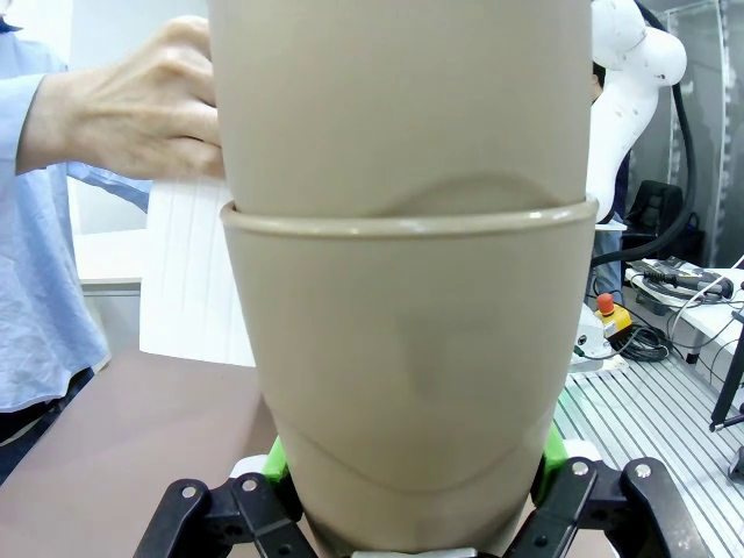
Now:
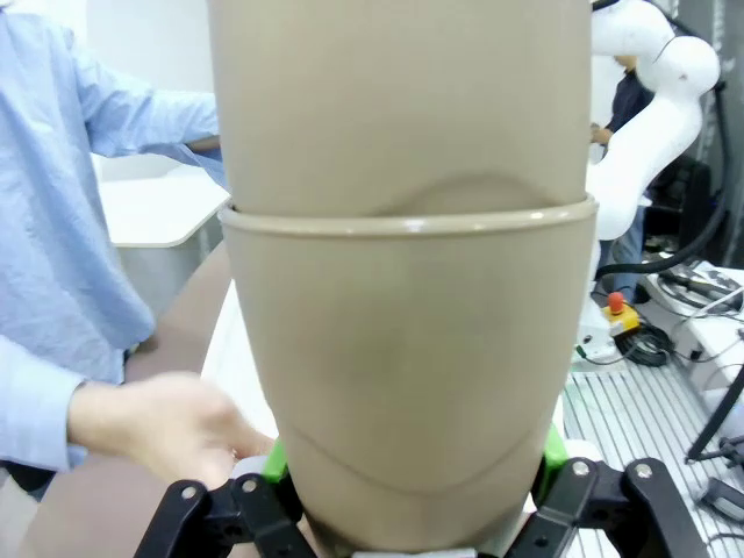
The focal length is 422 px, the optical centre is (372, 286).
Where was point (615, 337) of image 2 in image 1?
[609, 338]
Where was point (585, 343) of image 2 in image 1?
[581, 344]
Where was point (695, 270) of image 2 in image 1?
[680, 269]
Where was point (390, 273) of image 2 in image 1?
moved
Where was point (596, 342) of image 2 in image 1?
[592, 342]
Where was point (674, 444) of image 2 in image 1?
[691, 426]
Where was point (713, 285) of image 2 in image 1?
[699, 278]
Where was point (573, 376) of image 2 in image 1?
[572, 376]
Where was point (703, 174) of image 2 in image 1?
[674, 196]
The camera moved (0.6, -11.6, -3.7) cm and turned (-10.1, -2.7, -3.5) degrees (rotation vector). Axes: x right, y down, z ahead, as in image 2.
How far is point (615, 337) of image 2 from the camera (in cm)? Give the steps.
Same point in image 1: (609, 338)
Lens distortion: too large to triangulate
Depth ≈ 87.5 cm
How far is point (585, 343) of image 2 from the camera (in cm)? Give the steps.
Same point in image 1: (581, 344)
Lens distortion: too large to triangulate
Depth ≈ 81.3 cm
